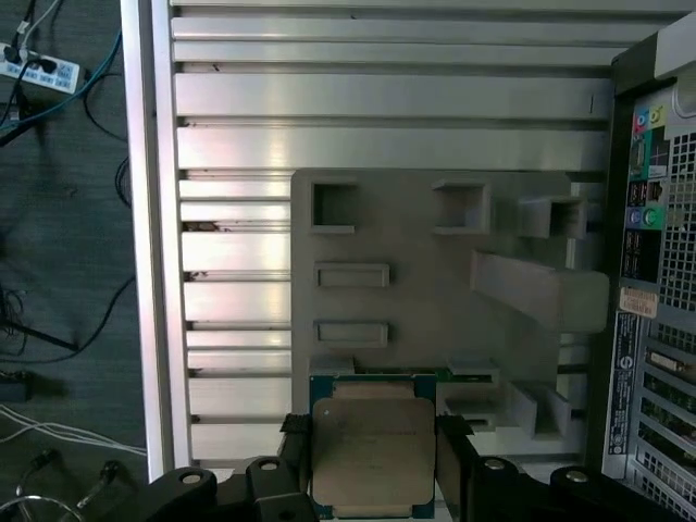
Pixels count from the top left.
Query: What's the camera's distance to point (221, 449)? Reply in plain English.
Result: The scene depth at point (221, 449) is 14.1 in.
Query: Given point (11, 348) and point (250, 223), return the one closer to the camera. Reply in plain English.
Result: Point (11, 348) and point (250, 223) differ in depth, and the closer of them is point (250, 223).
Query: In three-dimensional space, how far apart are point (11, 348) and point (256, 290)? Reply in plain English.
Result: From point (11, 348) to point (256, 290) it is 48.0 in.
